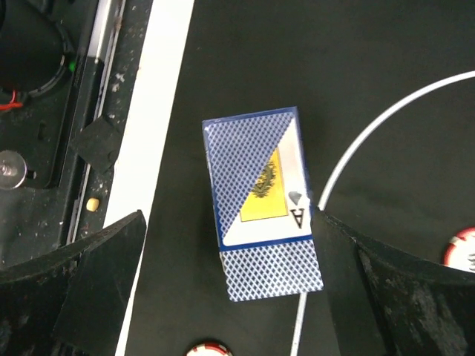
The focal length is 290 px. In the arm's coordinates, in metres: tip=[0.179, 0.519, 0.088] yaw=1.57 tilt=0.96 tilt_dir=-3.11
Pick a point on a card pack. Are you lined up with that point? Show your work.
Card pack: at (260, 204)
Where the gripper would land if it went straight down: (233, 215)
Error right in the image ≈ 0.018 m
Error up in the image ≈ 0.007 m
Image right, in the arm's axes = (cos(yaw), sin(yaw)) = (cos(1.57), sin(1.57)) = (0.001, 1.000)
Image up, in the arm's axes = (-sin(yaw), cos(yaw)) = (-1.000, 0.001)
Move = error right × image right + error up × image up = 0.018 × (0.001, 1.000) + 0.007 × (-1.000, 0.001) = (-0.007, 0.018) m
Goal = tip + move = (0.179, 0.519) + (-0.007, 0.018) = (0.172, 0.537) m
Distance to move = √((-0.007)² + 0.018²) = 0.019 m
Lined up (within 0.02 m)? 0.019 < 0.02, so yes
